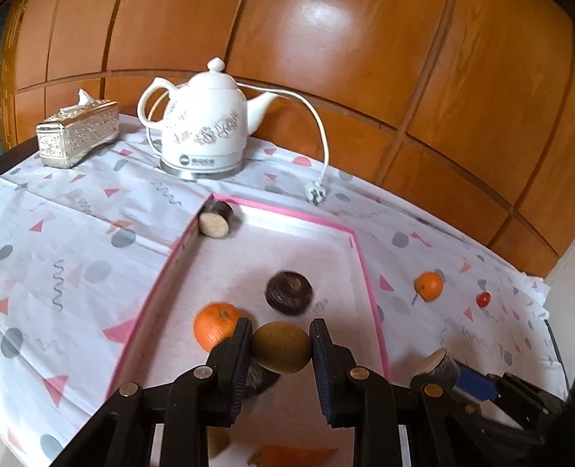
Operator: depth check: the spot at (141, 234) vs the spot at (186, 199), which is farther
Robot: the spot at (186, 199)
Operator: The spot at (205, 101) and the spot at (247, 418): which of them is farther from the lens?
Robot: the spot at (205, 101)
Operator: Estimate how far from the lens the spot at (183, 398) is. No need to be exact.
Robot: 6 cm
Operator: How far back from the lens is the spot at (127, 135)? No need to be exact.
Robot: 46 cm
